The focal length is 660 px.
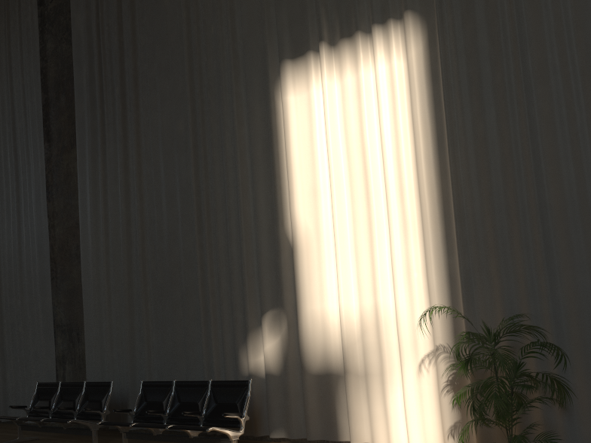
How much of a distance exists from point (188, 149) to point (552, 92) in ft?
15.2

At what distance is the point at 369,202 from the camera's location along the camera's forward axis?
7041mm

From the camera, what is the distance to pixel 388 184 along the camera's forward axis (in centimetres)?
691

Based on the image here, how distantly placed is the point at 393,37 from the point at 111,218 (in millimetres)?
4875

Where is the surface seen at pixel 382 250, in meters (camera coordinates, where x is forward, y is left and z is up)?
(6.94, -0.90, -0.31)

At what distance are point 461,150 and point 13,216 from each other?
322 inches

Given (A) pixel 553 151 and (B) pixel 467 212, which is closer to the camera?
(A) pixel 553 151

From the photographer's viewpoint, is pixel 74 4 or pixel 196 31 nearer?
pixel 196 31

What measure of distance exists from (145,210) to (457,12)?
486 cm

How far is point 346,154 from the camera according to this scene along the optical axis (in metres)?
7.34

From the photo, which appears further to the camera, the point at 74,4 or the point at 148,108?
the point at 74,4

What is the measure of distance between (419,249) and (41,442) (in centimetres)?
595

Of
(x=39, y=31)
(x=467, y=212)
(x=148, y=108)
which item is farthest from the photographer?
(x=39, y=31)

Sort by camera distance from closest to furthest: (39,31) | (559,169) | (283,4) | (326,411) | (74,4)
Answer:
(559,169)
(326,411)
(283,4)
(74,4)
(39,31)

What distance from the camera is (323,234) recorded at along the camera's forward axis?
737cm

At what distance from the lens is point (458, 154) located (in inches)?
257

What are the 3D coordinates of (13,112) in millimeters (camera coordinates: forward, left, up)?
(11667, 4958, 1913)

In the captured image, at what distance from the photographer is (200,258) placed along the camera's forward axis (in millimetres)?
8484

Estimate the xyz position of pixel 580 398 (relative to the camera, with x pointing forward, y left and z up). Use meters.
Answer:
(5.65, -2.42, -1.51)

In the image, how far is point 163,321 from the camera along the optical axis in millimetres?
8865

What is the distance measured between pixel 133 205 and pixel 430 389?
5.09 metres

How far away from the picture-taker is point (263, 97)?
26.6 ft

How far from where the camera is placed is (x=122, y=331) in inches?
370
